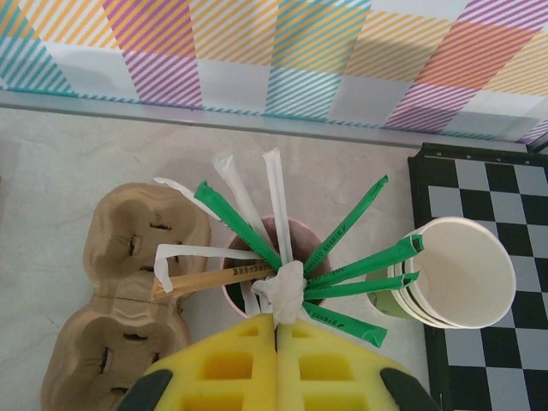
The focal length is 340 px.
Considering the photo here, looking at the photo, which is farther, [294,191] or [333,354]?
[294,191]

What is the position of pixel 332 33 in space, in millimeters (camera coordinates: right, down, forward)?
(66, -182, 352)

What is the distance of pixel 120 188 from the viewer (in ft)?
1.046

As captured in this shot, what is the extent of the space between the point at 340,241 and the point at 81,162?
0.337 meters

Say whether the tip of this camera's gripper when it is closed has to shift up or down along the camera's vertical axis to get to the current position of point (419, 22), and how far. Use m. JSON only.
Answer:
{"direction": "up", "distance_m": 0.219}

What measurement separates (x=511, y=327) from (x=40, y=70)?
0.632m

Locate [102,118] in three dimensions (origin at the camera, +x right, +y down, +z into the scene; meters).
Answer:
(-0.221, -0.116, 0.440)

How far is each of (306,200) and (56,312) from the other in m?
0.309

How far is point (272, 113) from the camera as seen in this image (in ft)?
1.574

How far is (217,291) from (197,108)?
0.851ft

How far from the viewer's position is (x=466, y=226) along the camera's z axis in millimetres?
282

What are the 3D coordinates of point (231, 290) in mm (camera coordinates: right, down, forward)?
(-32, 70, 279)

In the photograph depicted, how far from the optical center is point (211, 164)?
1.422 feet

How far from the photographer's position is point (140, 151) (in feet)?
1.412

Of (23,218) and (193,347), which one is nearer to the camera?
(193,347)

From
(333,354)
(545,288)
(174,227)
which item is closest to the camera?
(333,354)

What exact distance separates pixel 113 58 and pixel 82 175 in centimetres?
14.6

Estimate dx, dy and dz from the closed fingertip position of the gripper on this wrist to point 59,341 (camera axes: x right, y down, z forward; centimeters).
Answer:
(-17.3, 7.4, 17.8)

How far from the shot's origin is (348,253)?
1.346 ft

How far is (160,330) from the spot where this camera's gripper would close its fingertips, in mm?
239

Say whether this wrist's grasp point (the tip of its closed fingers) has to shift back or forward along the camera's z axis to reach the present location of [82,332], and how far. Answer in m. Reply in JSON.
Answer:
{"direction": "forward", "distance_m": 0.188}

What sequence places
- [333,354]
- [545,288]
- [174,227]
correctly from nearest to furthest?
[333,354]
[174,227]
[545,288]

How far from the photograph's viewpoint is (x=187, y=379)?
60 millimetres

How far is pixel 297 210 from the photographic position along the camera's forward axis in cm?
42.4

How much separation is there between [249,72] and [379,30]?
154 mm

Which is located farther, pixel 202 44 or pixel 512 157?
pixel 512 157

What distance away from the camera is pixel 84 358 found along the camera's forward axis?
280 mm
